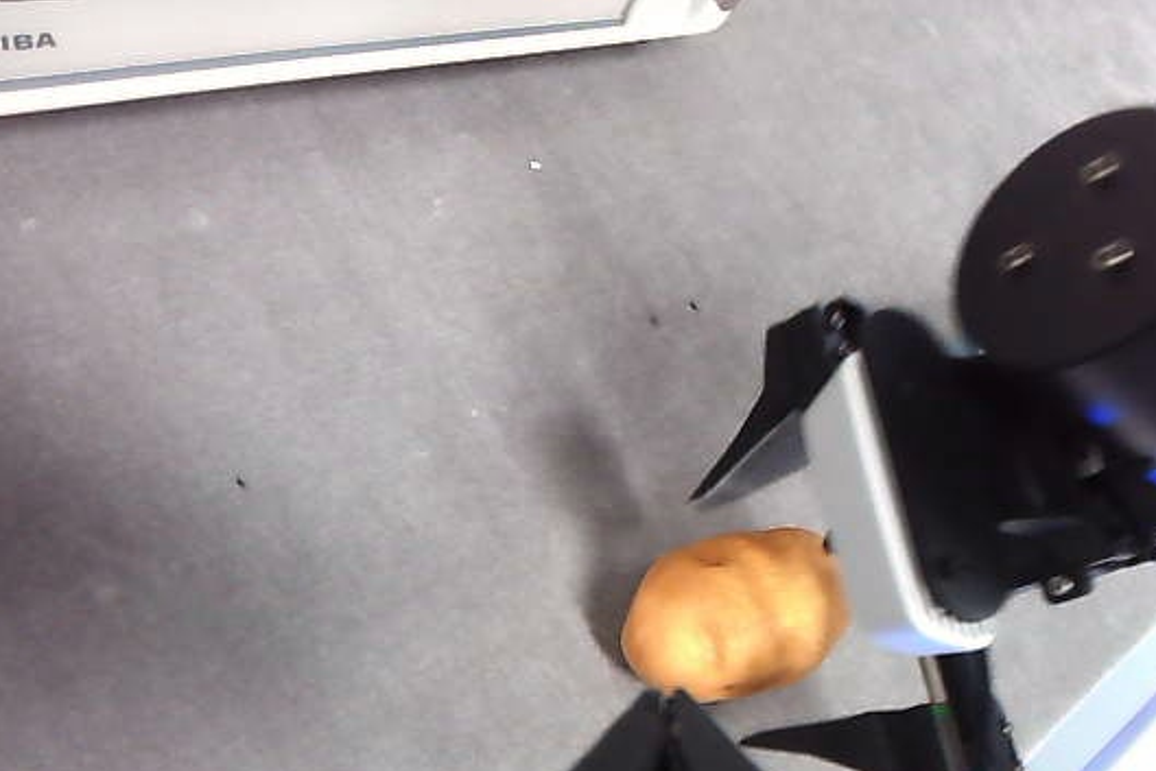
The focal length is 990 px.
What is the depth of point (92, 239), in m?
0.349
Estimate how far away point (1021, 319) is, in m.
0.213
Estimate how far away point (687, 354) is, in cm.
44.6
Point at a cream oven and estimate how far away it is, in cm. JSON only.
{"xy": [278, 44], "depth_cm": 36.1}
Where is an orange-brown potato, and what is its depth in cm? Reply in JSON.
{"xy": [735, 612], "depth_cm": 34.4}
